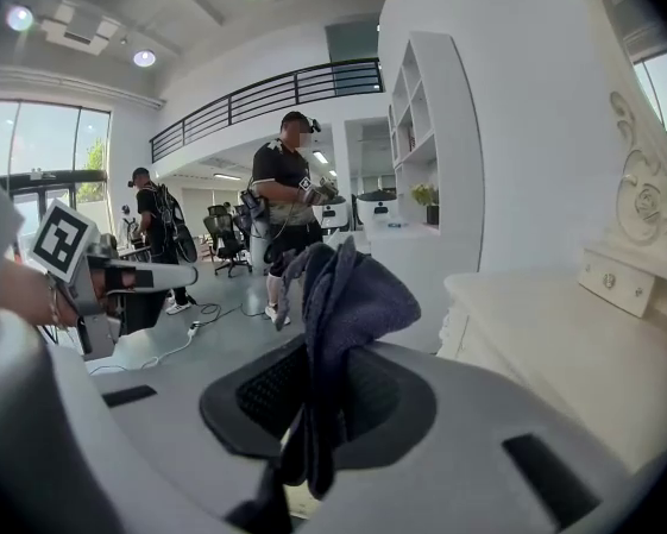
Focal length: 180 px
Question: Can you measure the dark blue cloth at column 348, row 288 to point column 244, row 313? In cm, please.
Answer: 184.9 cm

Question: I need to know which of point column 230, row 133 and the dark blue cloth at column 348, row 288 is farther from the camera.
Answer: Point column 230, row 133

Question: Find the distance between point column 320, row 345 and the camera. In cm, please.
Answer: 9.1 cm

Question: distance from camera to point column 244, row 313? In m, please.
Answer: 1.651 m

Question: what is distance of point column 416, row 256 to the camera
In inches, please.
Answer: 34.3 in

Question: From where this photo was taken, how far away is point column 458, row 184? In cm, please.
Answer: 72.1 cm

